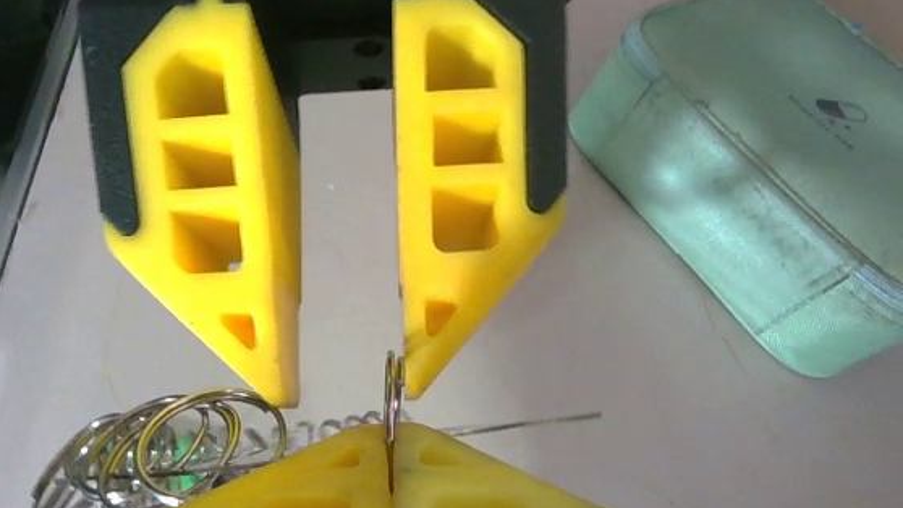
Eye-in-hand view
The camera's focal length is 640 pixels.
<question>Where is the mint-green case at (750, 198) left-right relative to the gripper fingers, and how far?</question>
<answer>right by 21.2 cm</answer>
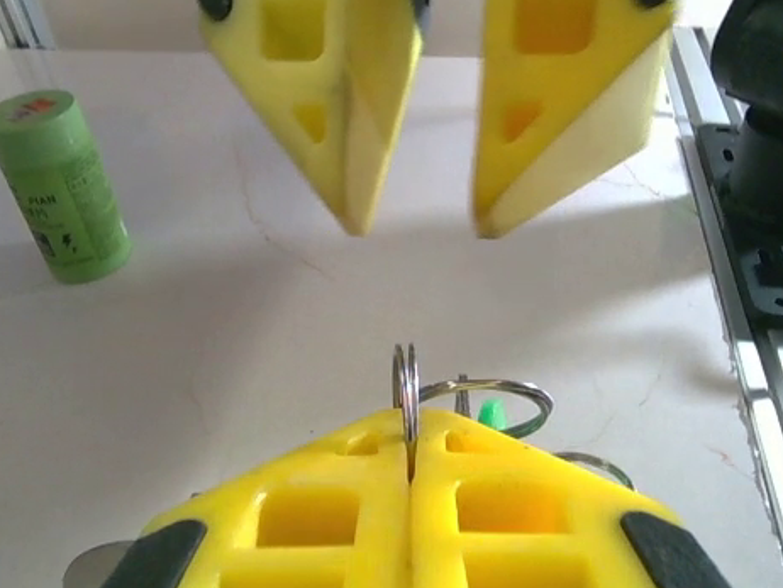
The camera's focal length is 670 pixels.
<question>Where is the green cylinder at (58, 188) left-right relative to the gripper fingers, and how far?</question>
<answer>left by 19.3 cm</answer>
